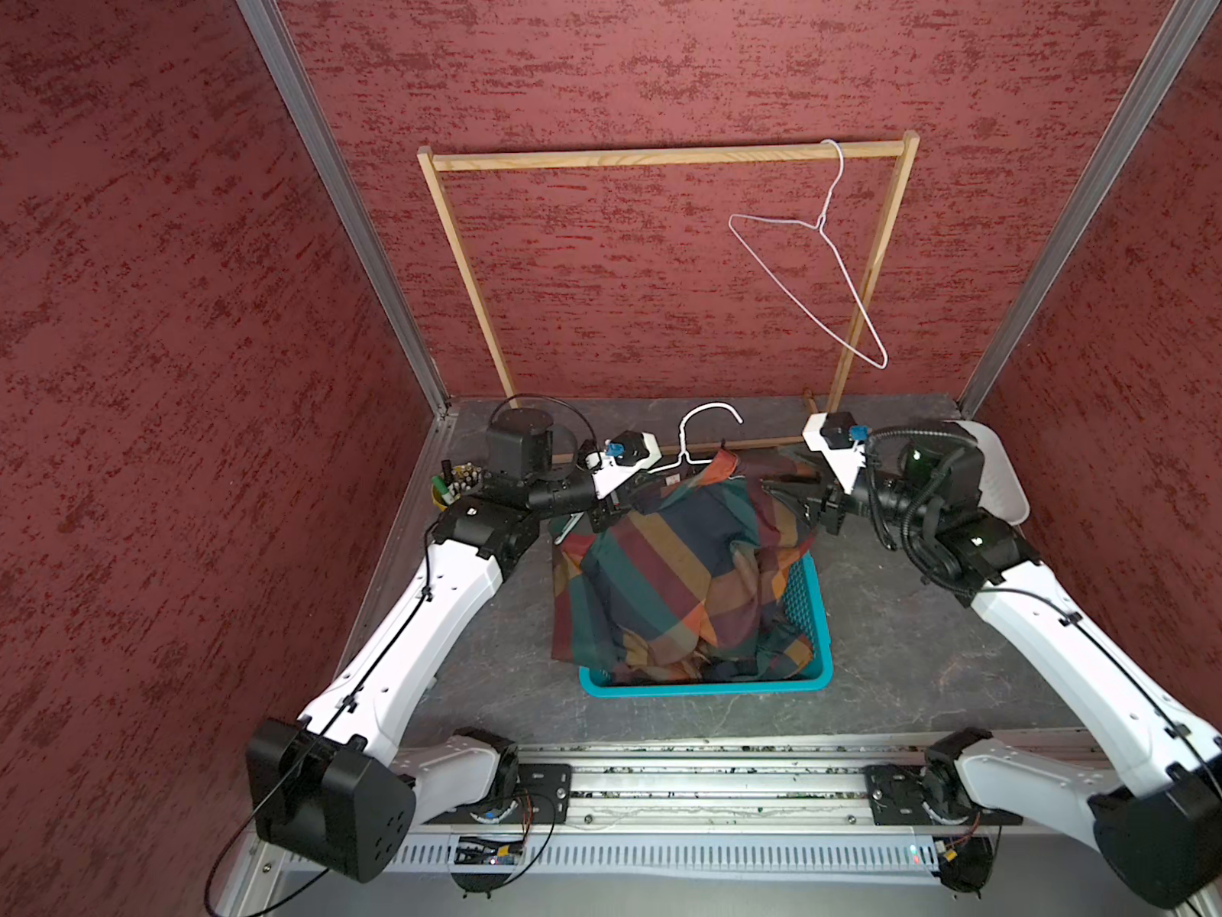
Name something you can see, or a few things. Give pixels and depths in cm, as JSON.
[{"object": "wooden clothes rack frame", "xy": [904, 144], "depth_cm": 69.1}]
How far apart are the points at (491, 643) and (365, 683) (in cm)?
48.9
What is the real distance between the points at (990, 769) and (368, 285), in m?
1.18
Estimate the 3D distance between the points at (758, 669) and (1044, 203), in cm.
88.6
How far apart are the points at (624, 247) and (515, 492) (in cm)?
57.1
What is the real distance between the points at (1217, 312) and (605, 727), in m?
0.98
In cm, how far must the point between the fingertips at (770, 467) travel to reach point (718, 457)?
6.6
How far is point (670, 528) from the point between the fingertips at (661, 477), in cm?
7.5
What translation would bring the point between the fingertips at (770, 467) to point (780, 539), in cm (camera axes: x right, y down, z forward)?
1.8, 9.4, 3.2
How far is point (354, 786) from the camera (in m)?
0.38
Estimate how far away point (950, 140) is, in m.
0.84
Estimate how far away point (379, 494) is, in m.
1.03
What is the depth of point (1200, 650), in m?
0.72
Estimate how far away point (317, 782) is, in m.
0.43
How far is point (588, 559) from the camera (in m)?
0.73
